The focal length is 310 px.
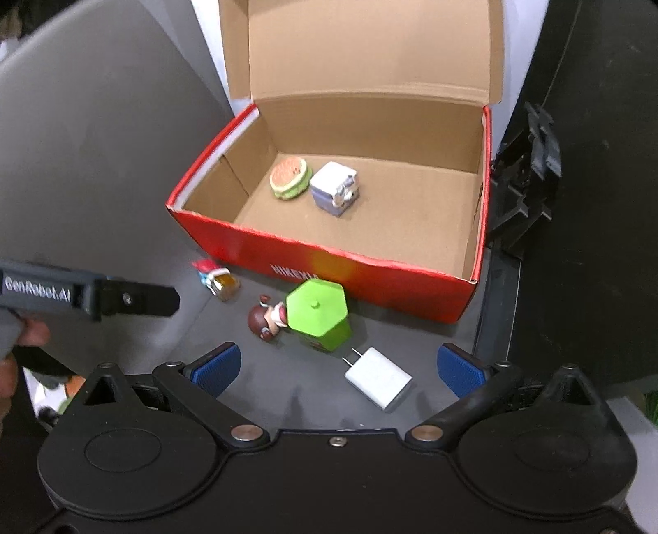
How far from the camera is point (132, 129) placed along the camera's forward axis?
11.23 inches

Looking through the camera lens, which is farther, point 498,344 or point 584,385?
point 498,344

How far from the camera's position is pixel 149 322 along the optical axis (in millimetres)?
334

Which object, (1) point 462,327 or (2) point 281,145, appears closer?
(1) point 462,327

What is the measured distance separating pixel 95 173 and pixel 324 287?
298 millimetres

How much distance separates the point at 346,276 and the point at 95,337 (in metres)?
0.315

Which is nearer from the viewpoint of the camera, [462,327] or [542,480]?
[542,480]

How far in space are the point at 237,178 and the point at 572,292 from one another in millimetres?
402

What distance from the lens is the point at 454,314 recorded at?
25.4cm

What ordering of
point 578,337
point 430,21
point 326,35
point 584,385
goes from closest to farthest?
point 584,385 < point 578,337 < point 430,21 < point 326,35

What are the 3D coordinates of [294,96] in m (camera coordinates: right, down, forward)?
(-0.054, -0.232, 0.349)

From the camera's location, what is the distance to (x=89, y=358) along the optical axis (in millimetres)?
277

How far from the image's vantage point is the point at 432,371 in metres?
0.266

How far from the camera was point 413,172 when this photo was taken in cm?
38.0

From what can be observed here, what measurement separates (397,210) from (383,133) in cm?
10.3

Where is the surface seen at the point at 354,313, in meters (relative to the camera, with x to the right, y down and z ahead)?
(0.019, 0.039, 0.310)

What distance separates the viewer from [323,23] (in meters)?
0.275

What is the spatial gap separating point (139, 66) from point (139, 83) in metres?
0.026

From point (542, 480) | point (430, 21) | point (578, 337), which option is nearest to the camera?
point (542, 480)

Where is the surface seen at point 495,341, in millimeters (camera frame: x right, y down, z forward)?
(150, 64, 256)

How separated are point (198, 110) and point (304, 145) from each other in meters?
0.168

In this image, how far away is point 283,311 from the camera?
30.1cm

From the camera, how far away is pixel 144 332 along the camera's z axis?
0.331 m
